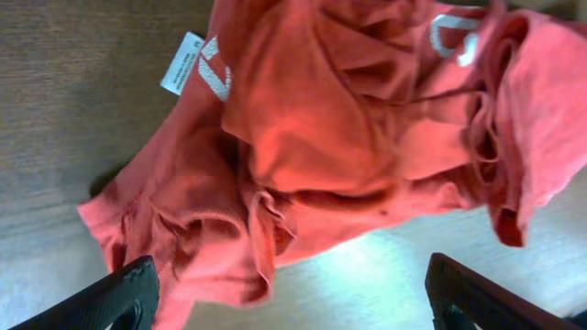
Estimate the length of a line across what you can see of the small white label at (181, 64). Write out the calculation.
Physical size ≈ 3.4 cm
Opposite edges: (169, 90), (197, 34)
Apparent size = sqrt((197 - 169)^2 + (90 - 34)^2) = 63 px
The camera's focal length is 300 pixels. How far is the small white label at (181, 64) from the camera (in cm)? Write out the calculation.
Distance = focal length * physical size / apparent size = 300 * 3.4 / 63 = 16.2 cm
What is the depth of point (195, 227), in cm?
13.3
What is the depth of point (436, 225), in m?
0.282
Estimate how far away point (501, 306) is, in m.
0.063
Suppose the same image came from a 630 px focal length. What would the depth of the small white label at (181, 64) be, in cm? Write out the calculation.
Distance = focal length * physical size / apparent size = 630 * 3.4 / 63 = 34.0 cm
